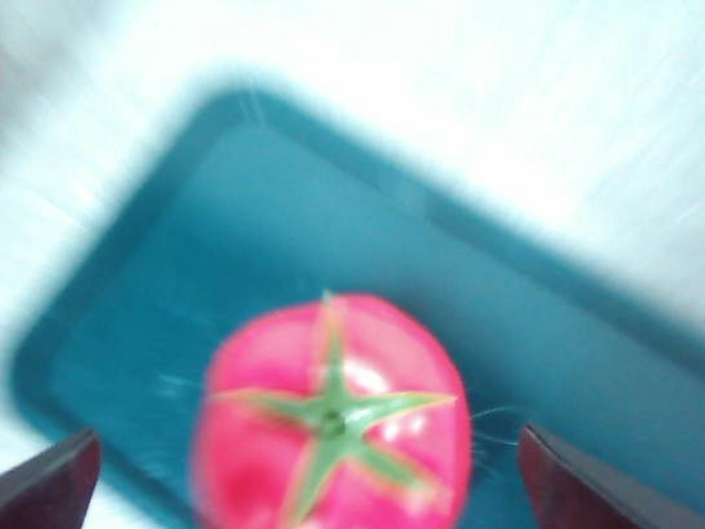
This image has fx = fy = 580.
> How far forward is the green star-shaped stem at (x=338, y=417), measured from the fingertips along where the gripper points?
about 0.6 inches
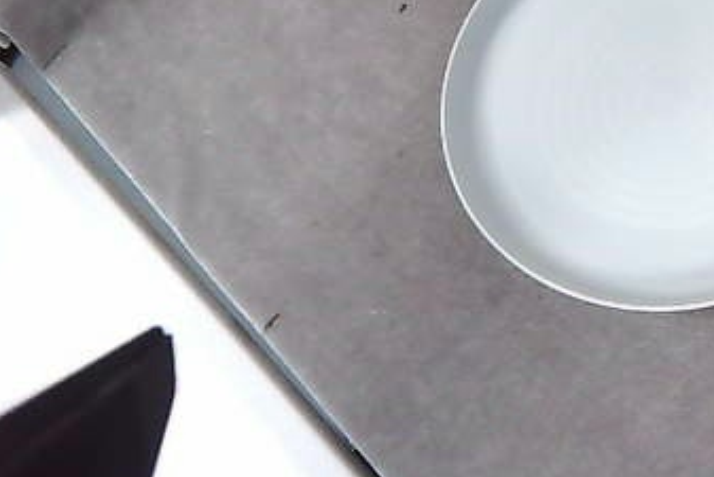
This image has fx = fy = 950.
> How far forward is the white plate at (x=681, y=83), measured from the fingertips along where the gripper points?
about 10.4 inches
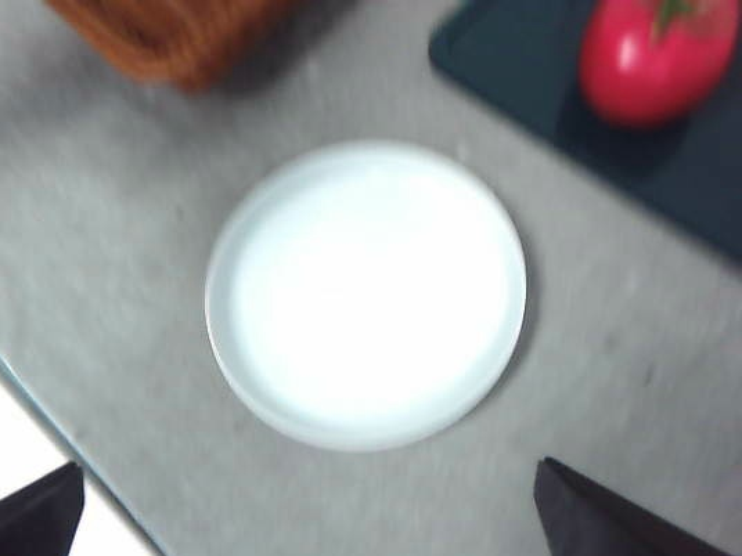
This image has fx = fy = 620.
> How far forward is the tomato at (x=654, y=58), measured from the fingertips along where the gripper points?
about 9.4 inches
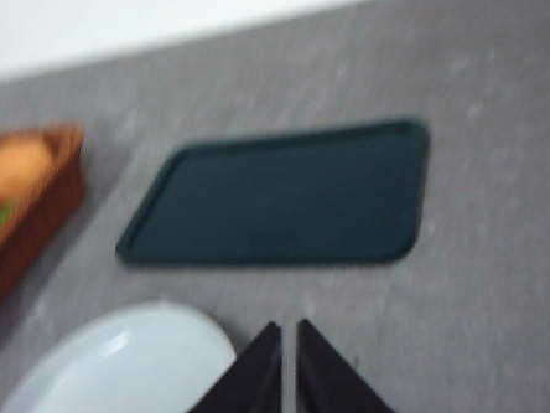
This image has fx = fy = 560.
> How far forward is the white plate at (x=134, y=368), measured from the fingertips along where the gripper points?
about 9.0 inches
